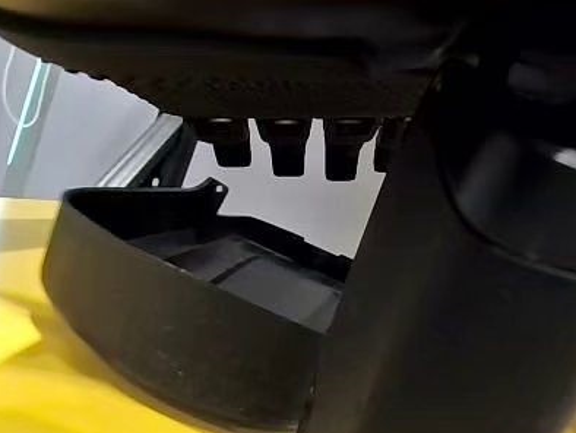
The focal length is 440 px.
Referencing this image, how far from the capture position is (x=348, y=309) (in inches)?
2.75

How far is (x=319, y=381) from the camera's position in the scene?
76 mm

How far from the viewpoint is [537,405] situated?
0.06m

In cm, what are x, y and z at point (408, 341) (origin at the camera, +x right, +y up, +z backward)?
(1.6, -1.7, -5.9)

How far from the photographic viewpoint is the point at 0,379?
11.7cm

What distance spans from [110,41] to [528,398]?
2.77 inches

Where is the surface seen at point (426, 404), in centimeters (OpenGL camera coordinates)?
(1.9, -2.5, -5.9)

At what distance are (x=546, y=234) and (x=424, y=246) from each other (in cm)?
1.5

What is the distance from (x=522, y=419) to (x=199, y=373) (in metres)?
0.10

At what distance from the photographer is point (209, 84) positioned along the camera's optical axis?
0.08 m

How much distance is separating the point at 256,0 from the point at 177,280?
4.34 inches

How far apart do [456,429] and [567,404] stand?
15 millimetres

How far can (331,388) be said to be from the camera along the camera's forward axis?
0.07 meters

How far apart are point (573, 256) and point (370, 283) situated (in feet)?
0.09

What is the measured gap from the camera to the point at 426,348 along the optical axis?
0.06 m

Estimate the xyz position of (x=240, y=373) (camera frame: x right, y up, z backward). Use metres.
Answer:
(-0.014, -0.048, -0.139)

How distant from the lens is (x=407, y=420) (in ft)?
0.20

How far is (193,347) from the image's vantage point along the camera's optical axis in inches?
5.59
